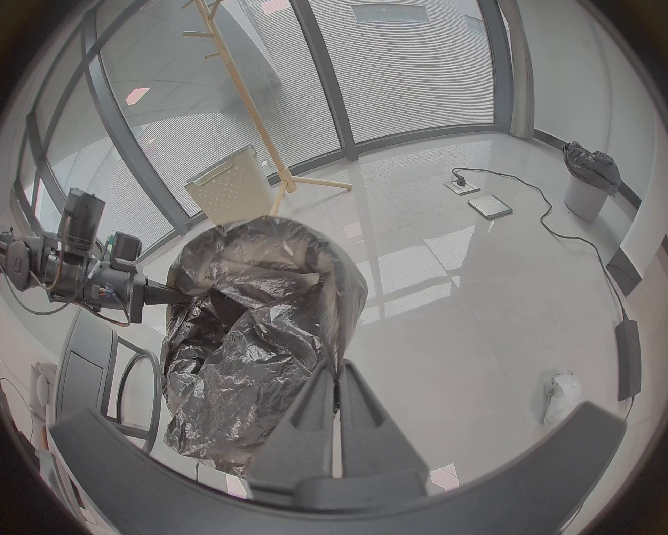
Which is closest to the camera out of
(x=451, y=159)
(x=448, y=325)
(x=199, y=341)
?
(x=199, y=341)

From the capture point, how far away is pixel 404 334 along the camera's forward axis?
348 mm

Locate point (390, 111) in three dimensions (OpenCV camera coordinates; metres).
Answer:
(0.391, -1.081, 0.986)

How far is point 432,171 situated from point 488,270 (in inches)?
23.87

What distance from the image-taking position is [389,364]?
1.045 ft

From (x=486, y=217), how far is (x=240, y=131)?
1455 mm

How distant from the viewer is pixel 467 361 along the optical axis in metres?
0.271

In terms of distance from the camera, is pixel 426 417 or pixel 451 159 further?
pixel 451 159

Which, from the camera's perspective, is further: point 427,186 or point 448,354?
point 427,186

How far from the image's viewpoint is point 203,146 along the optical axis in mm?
963

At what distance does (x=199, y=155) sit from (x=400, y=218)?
4.713 ft

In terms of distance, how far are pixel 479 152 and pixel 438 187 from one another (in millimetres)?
603

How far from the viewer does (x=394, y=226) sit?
570 mm

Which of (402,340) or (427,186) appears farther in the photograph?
(427,186)

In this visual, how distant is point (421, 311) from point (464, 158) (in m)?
0.967

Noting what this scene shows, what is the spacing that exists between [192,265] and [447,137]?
1688 mm

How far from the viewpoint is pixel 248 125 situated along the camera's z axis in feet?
3.111

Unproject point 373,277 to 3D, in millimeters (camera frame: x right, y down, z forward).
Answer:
(104, 27, 466)

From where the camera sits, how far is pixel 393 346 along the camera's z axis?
0.339 m

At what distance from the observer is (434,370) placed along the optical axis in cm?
28.4

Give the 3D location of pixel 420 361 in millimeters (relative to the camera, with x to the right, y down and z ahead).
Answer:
(167, 182, 304)

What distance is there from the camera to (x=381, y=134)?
110.1 cm

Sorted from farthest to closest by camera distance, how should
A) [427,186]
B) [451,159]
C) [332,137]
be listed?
1. [332,137]
2. [451,159]
3. [427,186]
